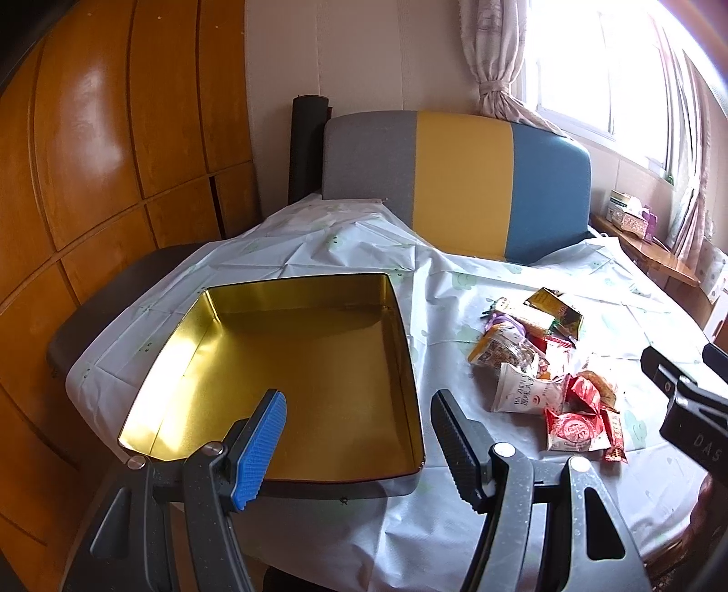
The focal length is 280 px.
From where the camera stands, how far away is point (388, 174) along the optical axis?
97.7cm

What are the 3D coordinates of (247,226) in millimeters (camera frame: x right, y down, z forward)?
(-603, -501, 1394)

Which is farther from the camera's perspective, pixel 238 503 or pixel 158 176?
pixel 158 176

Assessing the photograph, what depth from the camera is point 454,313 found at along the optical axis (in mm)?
387

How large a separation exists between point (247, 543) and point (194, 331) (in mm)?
286

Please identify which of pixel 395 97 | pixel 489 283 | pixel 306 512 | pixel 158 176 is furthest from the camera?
pixel 395 97

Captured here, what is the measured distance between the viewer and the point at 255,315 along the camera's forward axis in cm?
40.4

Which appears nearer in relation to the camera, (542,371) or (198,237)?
(542,371)

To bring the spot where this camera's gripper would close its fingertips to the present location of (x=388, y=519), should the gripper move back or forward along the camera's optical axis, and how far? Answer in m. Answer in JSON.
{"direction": "forward", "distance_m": 0.051}

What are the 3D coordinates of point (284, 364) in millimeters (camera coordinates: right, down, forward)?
(-87, 56, 322)

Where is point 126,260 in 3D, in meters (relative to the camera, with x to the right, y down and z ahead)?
(-0.787, -0.195, 0.698)

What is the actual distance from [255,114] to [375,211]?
3.391ft

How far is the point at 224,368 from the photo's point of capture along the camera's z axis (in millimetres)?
321

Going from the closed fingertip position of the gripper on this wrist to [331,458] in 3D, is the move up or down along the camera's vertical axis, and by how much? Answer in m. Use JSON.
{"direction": "down", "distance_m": 0.091}

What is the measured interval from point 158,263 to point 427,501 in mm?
849

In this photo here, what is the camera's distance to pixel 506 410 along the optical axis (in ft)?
0.81

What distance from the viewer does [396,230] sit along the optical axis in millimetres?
679

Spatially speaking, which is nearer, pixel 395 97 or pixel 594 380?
pixel 594 380

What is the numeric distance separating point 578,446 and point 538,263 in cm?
90.5

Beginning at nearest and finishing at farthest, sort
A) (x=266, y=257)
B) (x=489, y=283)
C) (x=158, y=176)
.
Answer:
1. (x=489, y=283)
2. (x=266, y=257)
3. (x=158, y=176)

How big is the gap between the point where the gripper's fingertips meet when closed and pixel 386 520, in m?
0.14

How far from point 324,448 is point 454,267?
392 mm

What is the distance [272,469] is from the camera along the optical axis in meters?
0.22

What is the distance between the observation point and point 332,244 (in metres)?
0.57

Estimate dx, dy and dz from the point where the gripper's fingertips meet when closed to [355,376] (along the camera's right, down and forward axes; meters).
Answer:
(-0.002, 0.029, 0.174)

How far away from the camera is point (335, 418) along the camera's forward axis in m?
0.26

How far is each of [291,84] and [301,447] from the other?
1.56 m
